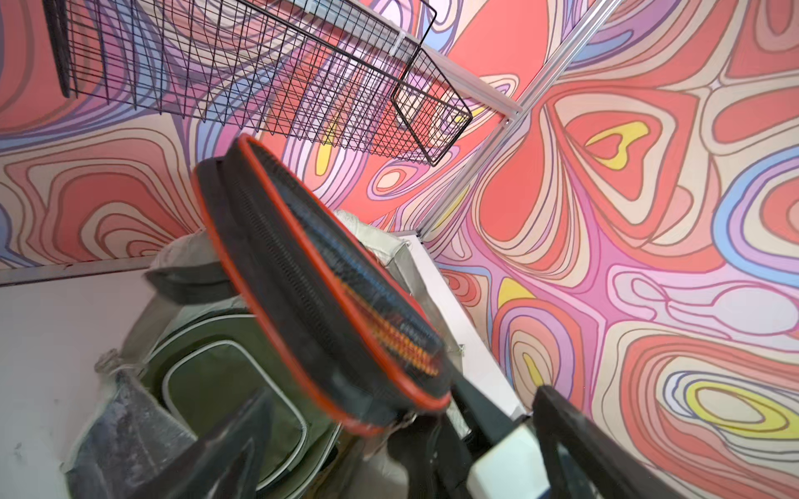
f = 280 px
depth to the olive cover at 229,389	287 mm
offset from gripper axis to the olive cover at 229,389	176 mm to the left, 166 mm down
